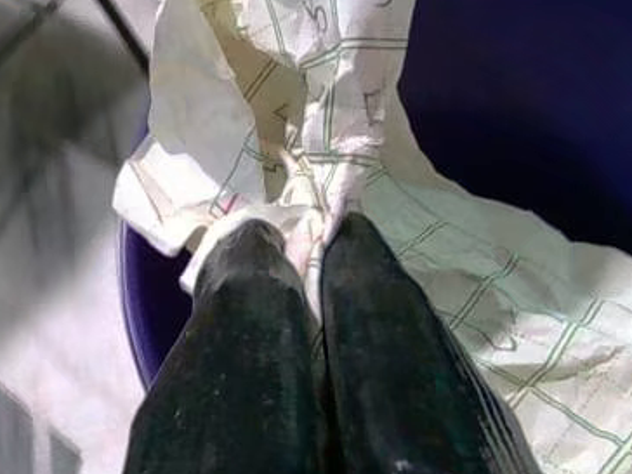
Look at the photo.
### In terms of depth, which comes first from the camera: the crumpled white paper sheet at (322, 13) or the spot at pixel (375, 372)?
the spot at pixel (375, 372)

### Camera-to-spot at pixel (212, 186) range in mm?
120 mm

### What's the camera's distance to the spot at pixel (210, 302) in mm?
72 mm

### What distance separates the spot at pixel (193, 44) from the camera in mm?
121 mm

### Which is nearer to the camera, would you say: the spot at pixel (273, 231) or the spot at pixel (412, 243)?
the spot at pixel (273, 231)

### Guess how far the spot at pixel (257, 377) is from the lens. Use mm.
62 mm

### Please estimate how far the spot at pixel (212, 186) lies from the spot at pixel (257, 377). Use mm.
63 mm

